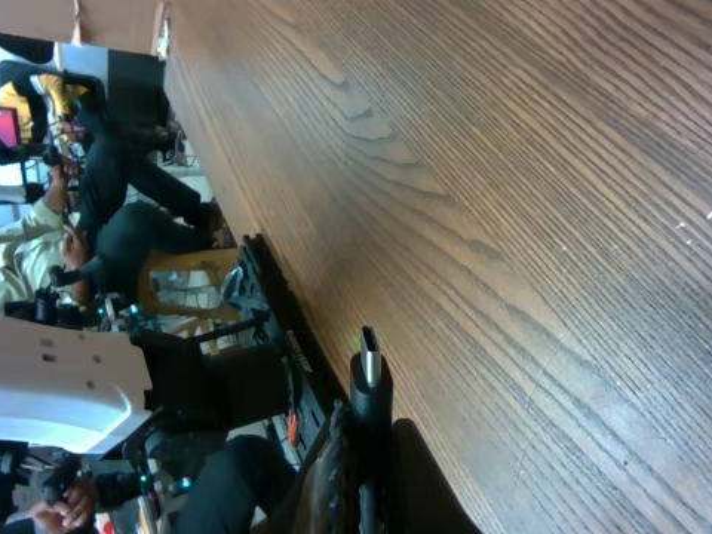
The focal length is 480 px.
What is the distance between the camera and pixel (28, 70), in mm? Depth: 3457 mm.
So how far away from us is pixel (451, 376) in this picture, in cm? Roughly 29.0 cm from the viewpoint.
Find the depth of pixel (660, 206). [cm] The camera is 18.0 cm from pixel (660, 206).
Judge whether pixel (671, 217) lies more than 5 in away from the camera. yes
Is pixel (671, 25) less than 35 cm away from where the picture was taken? yes
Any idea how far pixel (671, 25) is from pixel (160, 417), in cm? They're about 35.1 cm apart.
